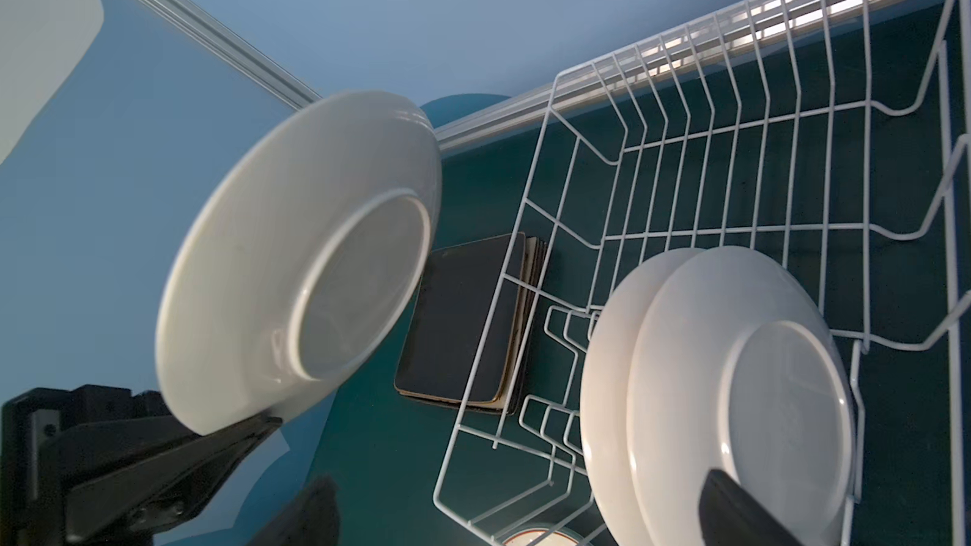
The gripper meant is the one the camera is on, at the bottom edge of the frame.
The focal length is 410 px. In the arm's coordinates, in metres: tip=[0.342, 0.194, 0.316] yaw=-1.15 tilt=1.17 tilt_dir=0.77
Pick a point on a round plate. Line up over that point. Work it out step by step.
Round plate: at (735, 383)
Where the gripper would land: (775, 543)
Error right in the picture ≈ 0.026 m, after correcting for the viewing angle (in raw pixels, the point is left of the landing spot)
Error up in the picture ≈ 0.065 m
Picture right, in the arm's axes = (cos(yaw), sin(yaw)) = (cos(-1.15), sin(-1.15)) = (0.408, -0.913)
Picture up, in the arm's axes = (-sin(yaw), cos(yaw)) = (0.913, 0.408)
Move = error right * picture right + error up * picture up = 0.026 * (0.408, -0.913) + 0.065 * (0.913, 0.408) = (0.070, 0.003) m
Target = tip + move = (0.342, 0.194) + (0.070, 0.003) = (0.412, 0.197) m
Distance to move = sqrt(0.070^2 + 0.003^2) = 0.070 m
Lined up before the move (within 0.02 m)? 0.070 >= 0.02, so no
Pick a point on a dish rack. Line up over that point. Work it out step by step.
Dish rack: at (679, 158)
Where the gripper would land: (775, 543)
Error right in the picture ≈ 0.012 m, after correcting for the viewing angle (in raw pixels, the point is left of the landing spot)
Error up in the picture ≈ 0.335 m
Picture right, in the arm's axes = (cos(yaw), sin(yaw)) = (cos(-1.15), sin(-1.15)) = (0.408, -0.913)
Picture up, in the arm's axes = (-sin(yaw), cos(yaw)) = (0.913, 0.408)
Move = error right * picture right + error up * picture up = 0.012 * (0.408, -0.913) + 0.335 * (0.913, 0.408) = (0.311, 0.126) m
Target = tip + move = (0.342, 0.194) + (0.311, 0.126) = (0.653, 0.320) m
Distance to move = sqrt(0.311^2 + 0.126^2) = 0.336 m
Lined up before the move (within 0.02 m)? 0.336 >= 0.02, so no
